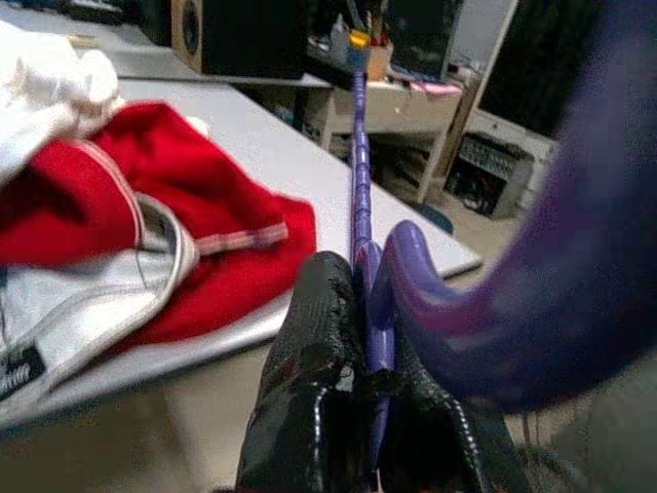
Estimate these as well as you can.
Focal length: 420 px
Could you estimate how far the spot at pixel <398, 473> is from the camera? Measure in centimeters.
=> I'd estimate 6.0 centimeters.
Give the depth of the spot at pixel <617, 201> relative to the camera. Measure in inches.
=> 1.5 inches.
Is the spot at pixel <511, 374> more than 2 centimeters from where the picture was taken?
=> yes
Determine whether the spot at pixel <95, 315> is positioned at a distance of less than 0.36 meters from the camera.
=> yes
